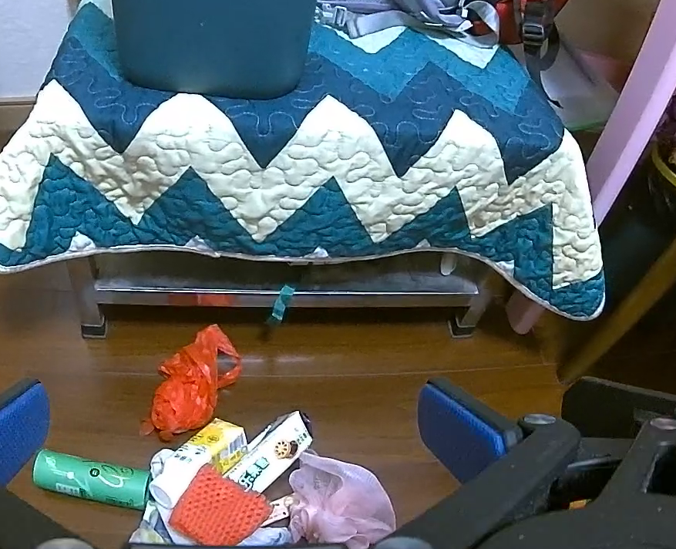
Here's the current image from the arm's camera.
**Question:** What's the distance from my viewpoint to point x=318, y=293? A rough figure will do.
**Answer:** About 77 centimeters.

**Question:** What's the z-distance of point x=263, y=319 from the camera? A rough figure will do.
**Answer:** Roughly 85 centimeters.

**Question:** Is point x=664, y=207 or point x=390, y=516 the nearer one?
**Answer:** Pretty sure it's point x=390, y=516.

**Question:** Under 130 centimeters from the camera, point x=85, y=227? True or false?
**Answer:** True

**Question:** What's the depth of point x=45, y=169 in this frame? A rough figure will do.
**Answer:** Approximately 52 centimeters.

